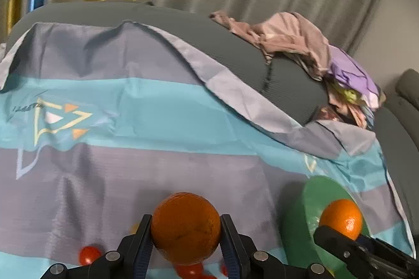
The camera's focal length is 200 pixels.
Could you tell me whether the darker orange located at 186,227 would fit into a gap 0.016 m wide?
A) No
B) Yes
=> A
